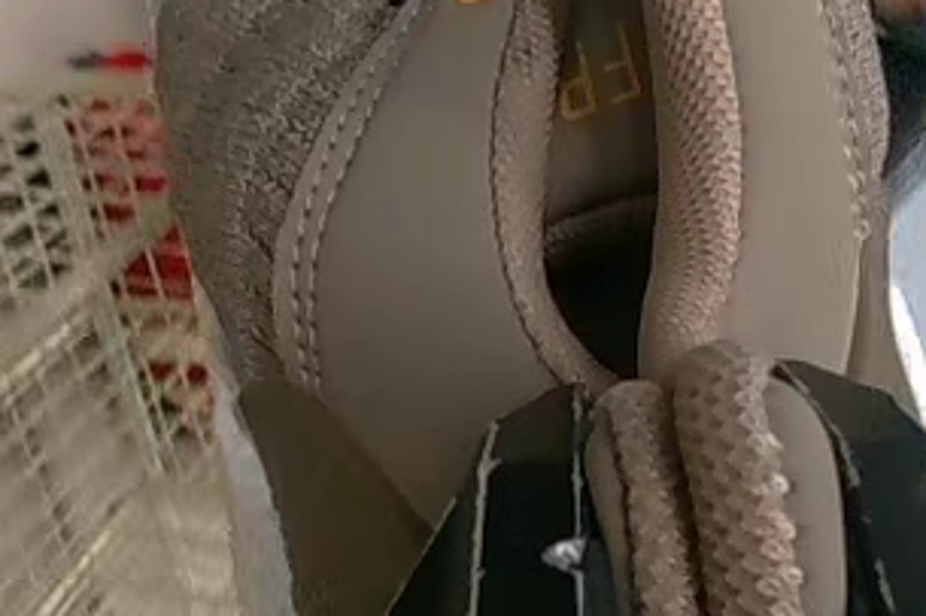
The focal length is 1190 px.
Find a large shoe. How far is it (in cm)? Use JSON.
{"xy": [523, 89], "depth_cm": 10.0}
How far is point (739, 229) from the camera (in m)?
0.09
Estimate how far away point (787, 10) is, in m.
0.10
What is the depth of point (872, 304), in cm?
10.5
